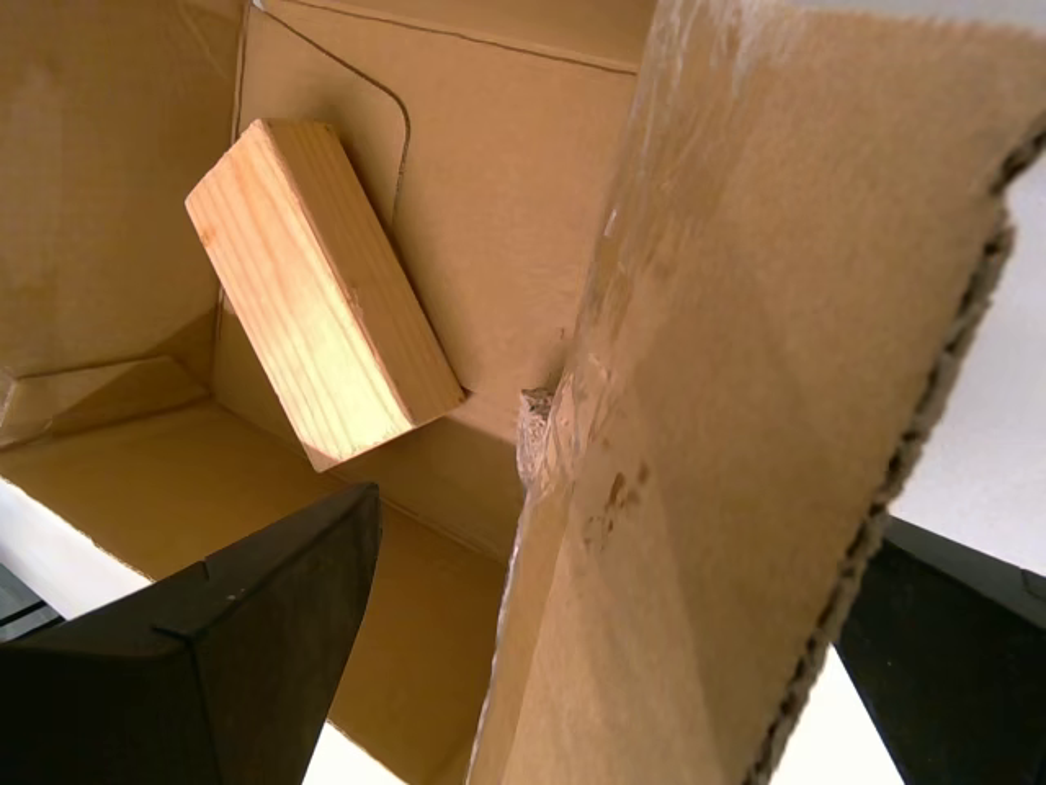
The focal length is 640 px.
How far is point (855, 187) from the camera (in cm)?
5.3
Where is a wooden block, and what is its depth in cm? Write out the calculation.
Position in the image: (296, 244)
Endpoints: (242, 135), (391, 437)
Size in pixels = √((391 - 242)² + (437 - 135)²) = 337 px
Physical size ≈ 12.4 cm
Depth = focal length × physical size / size in pixels = 640 × 12.4 / 337 = 23.5 cm
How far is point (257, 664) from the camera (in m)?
0.068
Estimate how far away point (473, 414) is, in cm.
26.3
